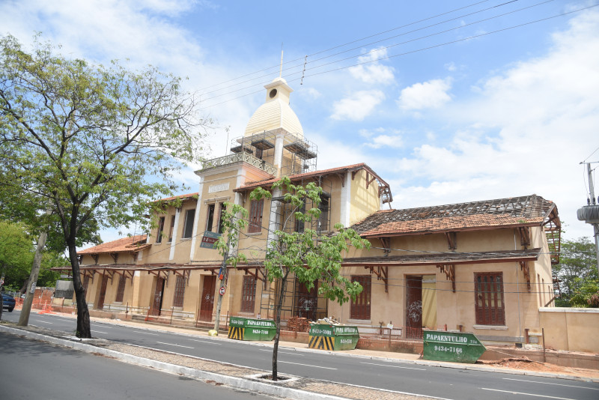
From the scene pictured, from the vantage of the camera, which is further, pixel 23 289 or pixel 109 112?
pixel 23 289

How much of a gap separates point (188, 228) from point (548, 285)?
2275 centimetres

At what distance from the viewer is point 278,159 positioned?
103ft

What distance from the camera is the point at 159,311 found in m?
30.5

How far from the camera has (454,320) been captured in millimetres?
18016

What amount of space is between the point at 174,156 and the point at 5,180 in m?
5.52

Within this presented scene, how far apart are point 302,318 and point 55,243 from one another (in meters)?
24.0

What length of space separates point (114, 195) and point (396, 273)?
12.9m

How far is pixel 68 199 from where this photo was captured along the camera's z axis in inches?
608

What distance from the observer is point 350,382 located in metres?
9.55

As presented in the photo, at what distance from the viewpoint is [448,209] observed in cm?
2183

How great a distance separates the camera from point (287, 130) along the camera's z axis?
32219 mm

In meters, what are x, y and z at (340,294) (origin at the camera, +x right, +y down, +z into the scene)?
(0.92, 2.13, 9.44)

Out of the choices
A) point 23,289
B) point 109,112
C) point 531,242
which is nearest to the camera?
point 109,112

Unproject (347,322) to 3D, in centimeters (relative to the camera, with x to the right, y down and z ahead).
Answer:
(240, 619, 2123)

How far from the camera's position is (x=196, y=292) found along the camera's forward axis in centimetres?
2733

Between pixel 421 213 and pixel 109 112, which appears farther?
pixel 421 213

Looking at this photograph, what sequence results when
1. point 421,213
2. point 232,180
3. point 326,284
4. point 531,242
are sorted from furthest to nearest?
point 232,180
point 421,213
point 531,242
point 326,284

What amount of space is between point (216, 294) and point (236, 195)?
6380mm

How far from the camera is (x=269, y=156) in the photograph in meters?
32.4

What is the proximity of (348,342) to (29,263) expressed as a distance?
148 feet

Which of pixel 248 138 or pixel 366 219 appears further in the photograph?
pixel 248 138

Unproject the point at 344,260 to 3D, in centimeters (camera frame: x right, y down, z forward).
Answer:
(227, 301, 2102)
